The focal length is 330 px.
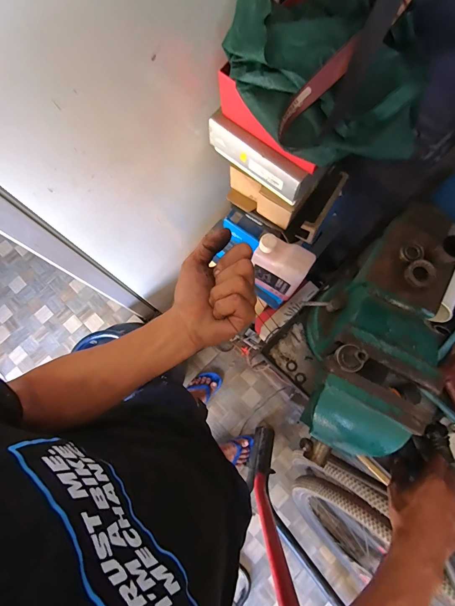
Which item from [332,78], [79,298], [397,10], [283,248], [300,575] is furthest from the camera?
[79,298]

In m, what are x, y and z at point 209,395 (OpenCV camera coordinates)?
(-0.076, 0.386, 1.362)

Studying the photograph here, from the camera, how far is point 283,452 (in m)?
1.324

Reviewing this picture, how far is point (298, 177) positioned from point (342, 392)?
1.184 feet

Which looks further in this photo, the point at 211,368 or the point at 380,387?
the point at 211,368

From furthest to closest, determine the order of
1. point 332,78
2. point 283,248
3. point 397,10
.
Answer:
1. point 283,248
2. point 332,78
3. point 397,10

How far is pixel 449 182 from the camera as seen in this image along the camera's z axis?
1.803ft

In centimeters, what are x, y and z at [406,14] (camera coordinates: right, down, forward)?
(23.0, -37.1, 41.9)

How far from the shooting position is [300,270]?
686 mm

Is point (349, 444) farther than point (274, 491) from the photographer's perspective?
No

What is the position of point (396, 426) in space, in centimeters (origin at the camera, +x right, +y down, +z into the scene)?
(18.6, 13.6, 35.9)

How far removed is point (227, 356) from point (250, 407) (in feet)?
0.773

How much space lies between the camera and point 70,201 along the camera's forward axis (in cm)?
50.3

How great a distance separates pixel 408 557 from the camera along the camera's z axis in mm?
374

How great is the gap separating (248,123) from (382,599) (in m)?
0.673

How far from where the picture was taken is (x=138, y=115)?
480mm

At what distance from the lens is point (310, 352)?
0.568 m

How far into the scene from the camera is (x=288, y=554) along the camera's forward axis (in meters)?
1.282

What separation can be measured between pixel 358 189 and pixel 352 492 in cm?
79.6

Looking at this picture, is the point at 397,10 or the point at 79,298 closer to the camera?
the point at 397,10

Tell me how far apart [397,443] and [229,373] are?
1.080 meters

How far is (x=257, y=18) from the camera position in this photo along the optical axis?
1.404ft

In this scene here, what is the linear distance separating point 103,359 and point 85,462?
0.141m
